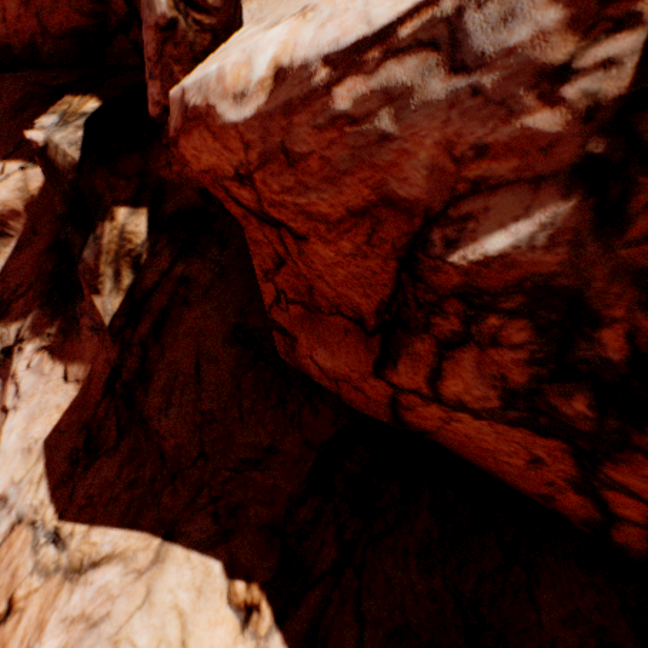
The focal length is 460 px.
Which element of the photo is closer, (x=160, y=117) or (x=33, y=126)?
(x=160, y=117)

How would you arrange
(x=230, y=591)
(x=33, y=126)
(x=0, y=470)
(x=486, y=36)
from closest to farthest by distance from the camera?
(x=486, y=36) → (x=230, y=591) → (x=0, y=470) → (x=33, y=126)

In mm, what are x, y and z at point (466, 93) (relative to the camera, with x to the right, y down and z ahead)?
(1534, -2535, 5016)

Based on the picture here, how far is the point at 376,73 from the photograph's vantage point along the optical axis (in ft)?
17.3

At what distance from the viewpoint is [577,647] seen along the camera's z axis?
764 centimetres

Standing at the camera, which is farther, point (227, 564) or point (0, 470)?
point (0, 470)

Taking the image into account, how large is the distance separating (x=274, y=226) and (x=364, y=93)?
10.0ft

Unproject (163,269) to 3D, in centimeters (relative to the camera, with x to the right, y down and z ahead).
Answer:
(-411, -142, 1127)

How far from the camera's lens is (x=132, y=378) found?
1080 centimetres

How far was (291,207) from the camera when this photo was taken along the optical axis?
268 inches

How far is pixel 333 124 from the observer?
5488 millimetres

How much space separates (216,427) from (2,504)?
6112mm

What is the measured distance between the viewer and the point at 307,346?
30.1ft

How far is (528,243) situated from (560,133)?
1136 millimetres

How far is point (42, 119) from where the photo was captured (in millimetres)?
13241

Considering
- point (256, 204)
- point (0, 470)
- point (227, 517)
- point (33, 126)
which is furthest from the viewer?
point (33, 126)

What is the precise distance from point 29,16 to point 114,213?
53.1ft

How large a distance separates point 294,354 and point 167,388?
3256 millimetres

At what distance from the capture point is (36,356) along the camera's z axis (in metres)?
13.5

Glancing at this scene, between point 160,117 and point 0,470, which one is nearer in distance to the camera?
point 160,117

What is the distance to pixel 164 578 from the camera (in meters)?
8.20

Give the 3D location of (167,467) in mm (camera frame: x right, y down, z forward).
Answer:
(-3373, 3040, 9680)

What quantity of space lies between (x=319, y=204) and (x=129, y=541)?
24.1 feet
